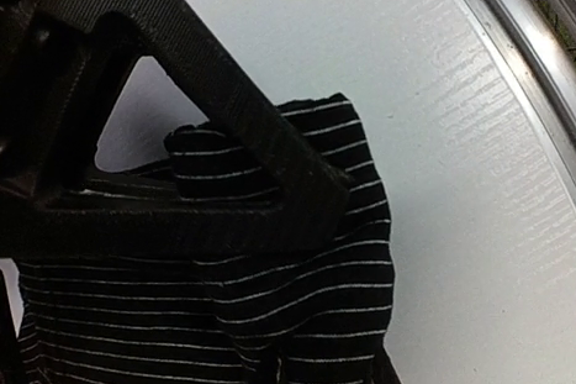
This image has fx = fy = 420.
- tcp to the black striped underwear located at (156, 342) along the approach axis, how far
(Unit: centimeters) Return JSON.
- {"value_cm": 1.3}
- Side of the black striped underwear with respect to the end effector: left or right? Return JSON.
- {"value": "left"}
